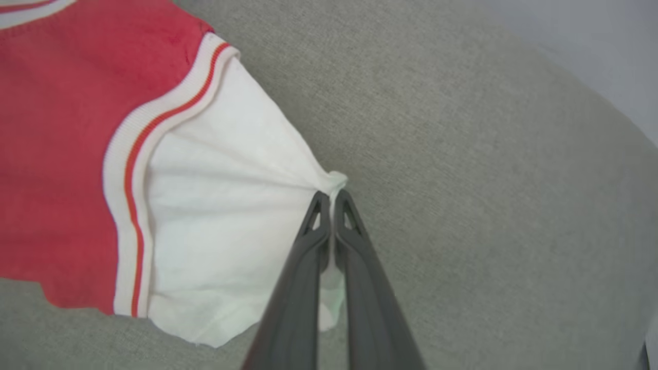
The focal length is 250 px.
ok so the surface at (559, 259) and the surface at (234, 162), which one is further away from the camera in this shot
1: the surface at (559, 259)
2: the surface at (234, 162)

1

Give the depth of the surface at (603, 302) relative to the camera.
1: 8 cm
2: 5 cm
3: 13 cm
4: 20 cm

4

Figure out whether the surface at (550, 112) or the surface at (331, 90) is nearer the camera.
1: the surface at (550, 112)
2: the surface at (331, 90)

2

